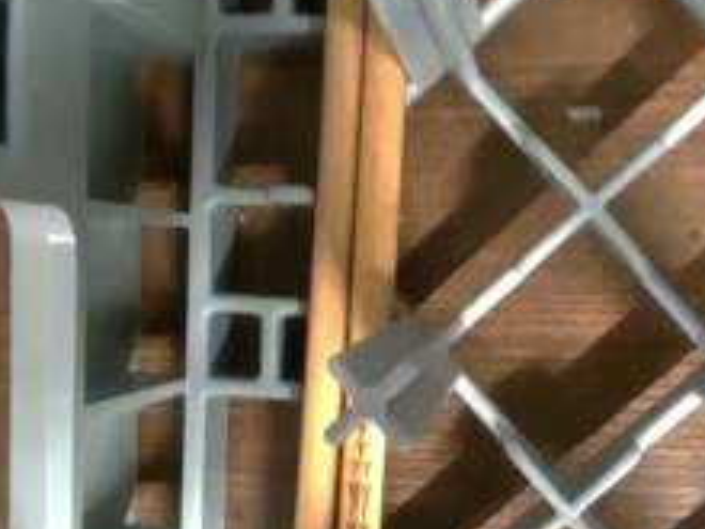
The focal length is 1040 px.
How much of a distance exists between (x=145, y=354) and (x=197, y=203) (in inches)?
1.40

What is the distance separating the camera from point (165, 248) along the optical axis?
0.707ft

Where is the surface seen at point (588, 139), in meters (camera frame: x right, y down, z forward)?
(0.045, -0.024, 0.205)

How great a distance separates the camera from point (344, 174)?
18.6 centimetres

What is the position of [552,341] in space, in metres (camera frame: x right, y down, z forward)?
(0.040, 0.016, 0.207)

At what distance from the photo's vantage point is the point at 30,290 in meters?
0.158

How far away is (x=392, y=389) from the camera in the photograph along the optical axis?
11.5 cm

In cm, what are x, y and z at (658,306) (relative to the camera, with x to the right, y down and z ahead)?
(6.0, 0.8, 20.4)

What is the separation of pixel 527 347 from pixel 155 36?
3.62 inches

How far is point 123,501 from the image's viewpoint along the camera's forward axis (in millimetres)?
207

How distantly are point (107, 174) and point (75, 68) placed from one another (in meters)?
0.034

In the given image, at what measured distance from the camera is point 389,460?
21.2cm

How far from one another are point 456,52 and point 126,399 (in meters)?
0.081

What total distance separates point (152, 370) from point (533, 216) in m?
0.084

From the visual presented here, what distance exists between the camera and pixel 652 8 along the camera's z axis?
20.3 centimetres

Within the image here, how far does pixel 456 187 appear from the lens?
21.0 cm

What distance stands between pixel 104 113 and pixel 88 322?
1.46 inches

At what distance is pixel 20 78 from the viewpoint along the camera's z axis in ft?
0.465
